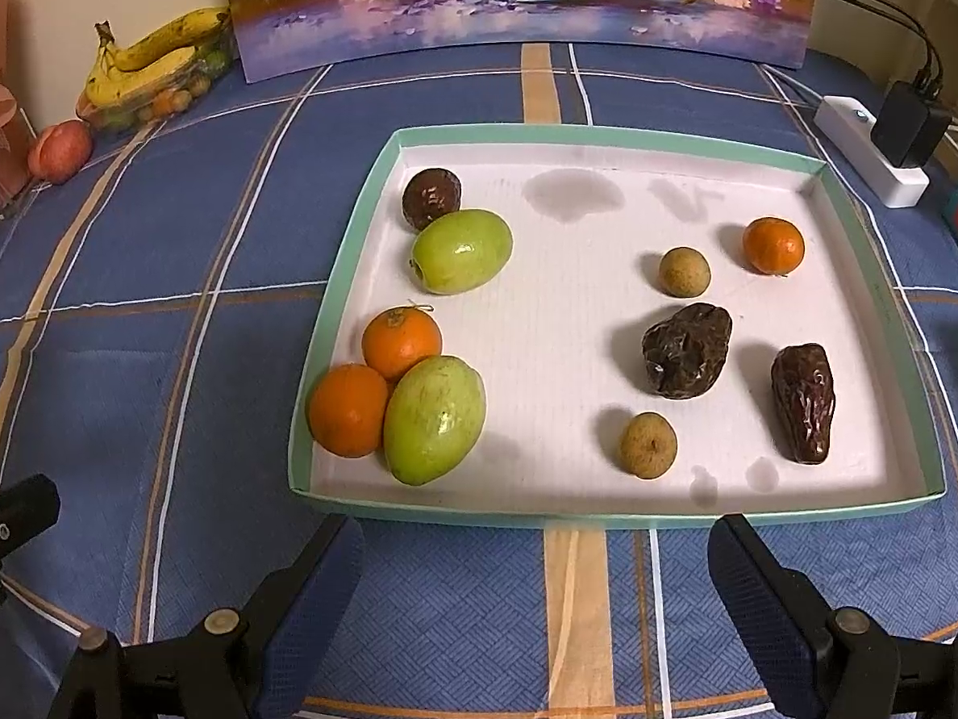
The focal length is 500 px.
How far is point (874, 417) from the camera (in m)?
0.214
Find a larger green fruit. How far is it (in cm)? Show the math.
Pixel: (434, 420)
Opposite edges: (392, 472), (470, 368)
Size in pixels = √((470 − 392)² + (472 − 368)²) = 130 px
True size ≈ 5.0 cm
Distance from the camera = focal length × true size / size in pixels = 500 × 5.0 / 130 = 19.2 cm
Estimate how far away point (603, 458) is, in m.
0.207
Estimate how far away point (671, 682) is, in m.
0.163
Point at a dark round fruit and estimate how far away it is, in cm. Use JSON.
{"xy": [434, 190], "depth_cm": 24.3}
